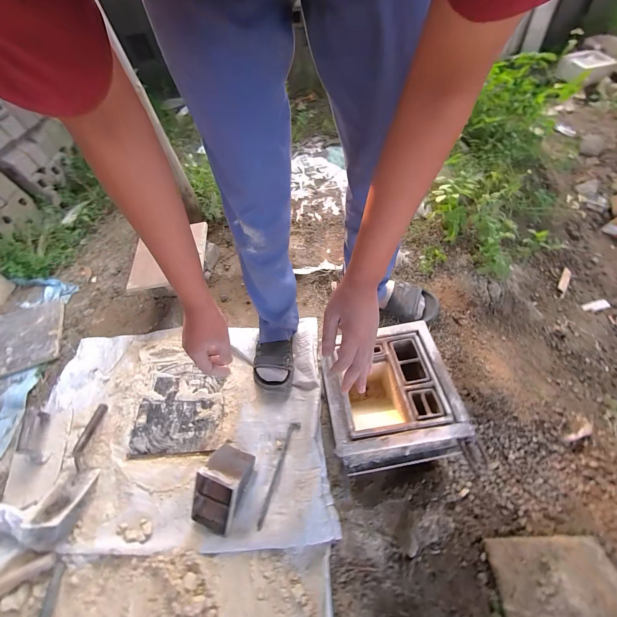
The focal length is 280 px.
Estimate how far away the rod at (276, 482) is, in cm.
68.4
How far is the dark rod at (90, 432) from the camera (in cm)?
78.2
